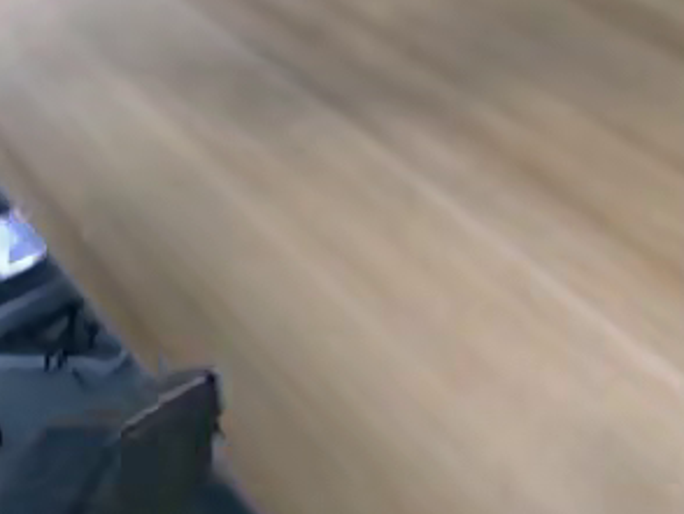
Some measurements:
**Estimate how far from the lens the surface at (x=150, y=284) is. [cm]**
34.3 cm

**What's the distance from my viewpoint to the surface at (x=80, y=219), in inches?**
14.7 in

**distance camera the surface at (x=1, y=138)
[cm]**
41.8 cm

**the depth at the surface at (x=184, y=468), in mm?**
97 mm

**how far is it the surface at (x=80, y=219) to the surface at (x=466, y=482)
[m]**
0.195 m

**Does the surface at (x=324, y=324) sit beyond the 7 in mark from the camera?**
yes

